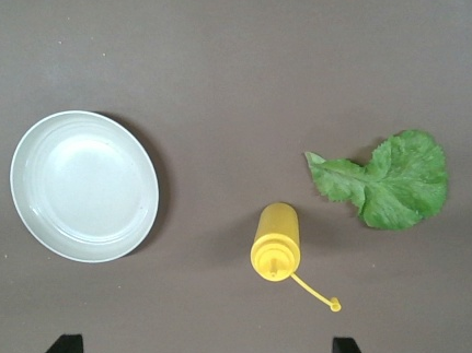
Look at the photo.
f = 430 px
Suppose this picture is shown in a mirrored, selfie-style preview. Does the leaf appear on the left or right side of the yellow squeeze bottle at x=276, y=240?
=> Left.
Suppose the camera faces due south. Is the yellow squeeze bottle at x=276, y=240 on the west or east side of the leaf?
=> East.
